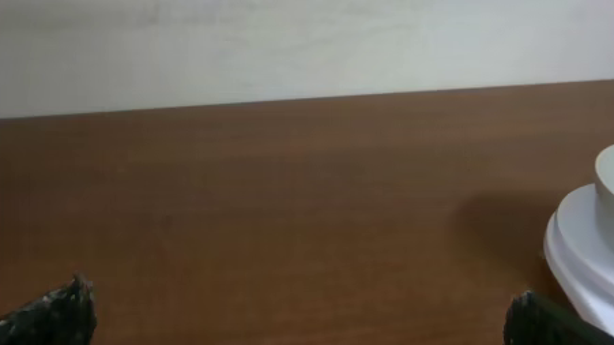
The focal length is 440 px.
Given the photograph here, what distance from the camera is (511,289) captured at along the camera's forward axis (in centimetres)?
32.0

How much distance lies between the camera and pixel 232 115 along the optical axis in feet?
1.953

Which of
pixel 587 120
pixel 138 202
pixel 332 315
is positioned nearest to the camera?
pixel 332 315

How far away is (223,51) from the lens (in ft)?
1.933

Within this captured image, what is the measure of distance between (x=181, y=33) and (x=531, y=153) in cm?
45.0

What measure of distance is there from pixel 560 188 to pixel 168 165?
40.2 centimetres

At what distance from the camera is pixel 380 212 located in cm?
40.4

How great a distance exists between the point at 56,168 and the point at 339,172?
319 millimetres

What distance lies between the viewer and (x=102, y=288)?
34.1cm

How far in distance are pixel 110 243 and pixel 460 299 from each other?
288mm

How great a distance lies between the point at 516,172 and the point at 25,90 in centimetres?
63.2

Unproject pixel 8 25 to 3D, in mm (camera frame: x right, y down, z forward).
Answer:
(-384, -189, 557)

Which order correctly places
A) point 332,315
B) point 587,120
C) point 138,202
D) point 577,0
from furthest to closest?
point 577,0
point 587,120
point 138,202
point 332,315

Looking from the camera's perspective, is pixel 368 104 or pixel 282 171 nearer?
pixel 282 171

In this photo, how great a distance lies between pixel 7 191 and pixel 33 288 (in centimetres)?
17.1

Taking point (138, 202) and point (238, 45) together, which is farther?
point (238, 45)

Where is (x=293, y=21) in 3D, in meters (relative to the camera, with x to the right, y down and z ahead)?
(-0.018, -0.198, 0.573)

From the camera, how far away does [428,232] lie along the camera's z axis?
1.239ft

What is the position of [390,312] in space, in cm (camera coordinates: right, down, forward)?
(5.7, 9.6, 30.8)

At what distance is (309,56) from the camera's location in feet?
1.963

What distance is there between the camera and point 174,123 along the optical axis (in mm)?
583

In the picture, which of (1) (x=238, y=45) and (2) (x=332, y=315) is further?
(1) (x=238, y=45)

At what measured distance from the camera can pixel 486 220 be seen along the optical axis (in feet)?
1.266
